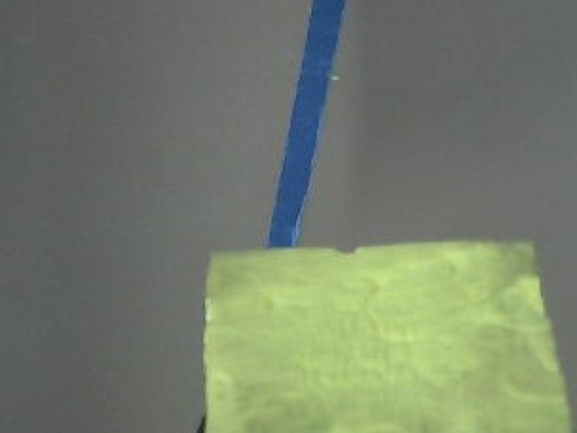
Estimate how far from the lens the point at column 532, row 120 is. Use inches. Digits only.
11.0
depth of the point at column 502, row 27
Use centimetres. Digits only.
26.4
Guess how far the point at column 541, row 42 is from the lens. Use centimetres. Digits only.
26.8
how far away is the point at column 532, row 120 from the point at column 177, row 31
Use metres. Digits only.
0.117
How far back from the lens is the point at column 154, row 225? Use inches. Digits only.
11.0
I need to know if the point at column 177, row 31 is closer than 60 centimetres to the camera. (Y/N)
Y
